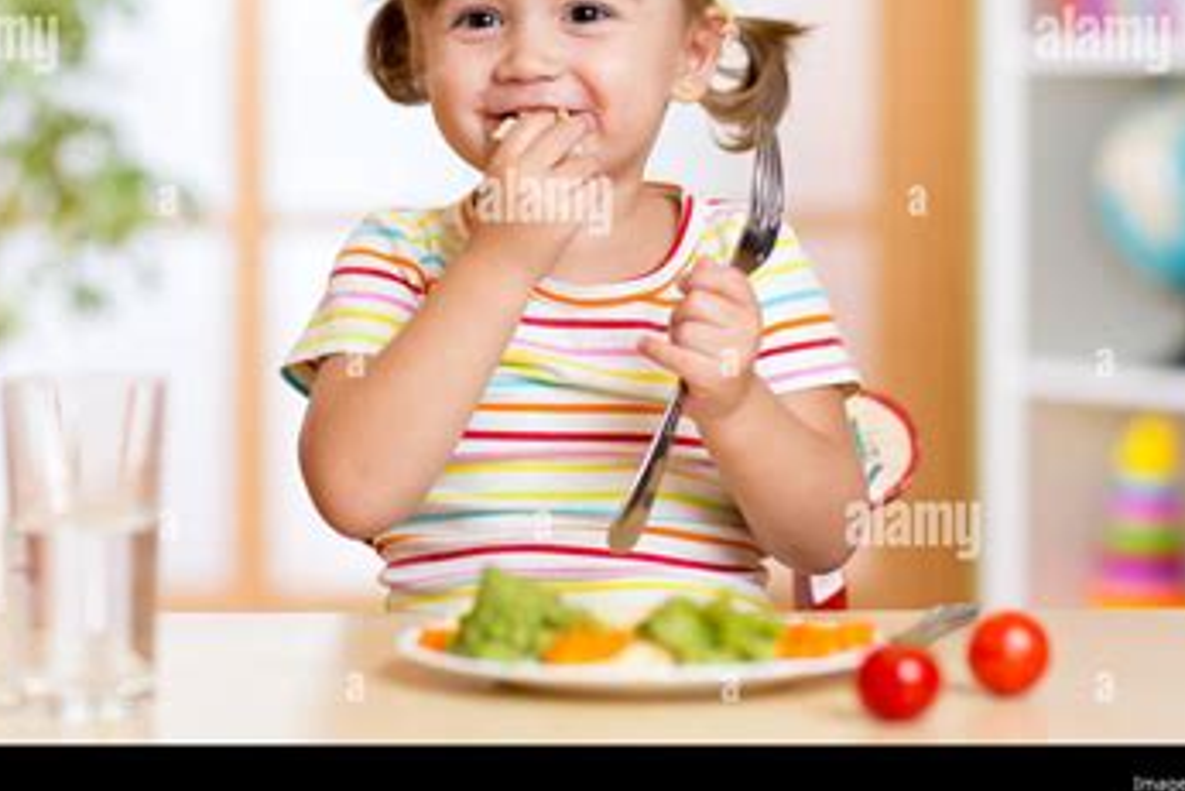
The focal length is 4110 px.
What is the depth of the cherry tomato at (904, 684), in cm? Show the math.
Opposite edges: (855, 684), (942, 684)
Physical size ≈ 3.1 cm
Apparent size = 942 - 855 = 87 px
Distance = focal length * physical size / apparent size = 4110 * 3.1 / 87 = 146.4 cm
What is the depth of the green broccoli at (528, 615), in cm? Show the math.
Opposite edges: (457, 618), (589, 617)
Physical size ≈ 4.9 cm
Apparent size = sqrt((589 - 457)^2 + (618 - 617)^2) = 132 px
Distance = focal length * physical size / apparent size = 4110 * 4.9 / 132 = 152.6 cm
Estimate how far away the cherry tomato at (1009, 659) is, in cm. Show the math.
Opposite edges: (1008, 609), (1008, 698)
Physical size ≈ 3.3 cm
Apparent size = 698 - 609 = 89 px
Distance = focal length * physical size / apparent size = 4110 * 3.3 / 89 = 152.4 cm
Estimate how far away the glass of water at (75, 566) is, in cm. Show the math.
Opposite edges: (83, 372), (83, 716)
Physical size ≈ 12.5 cm
Apparent size = 716 - 372 = 344 px
Distance = focal length * physical size / apparent size = 4110 * 12.5 / 344 = 149.3 cm
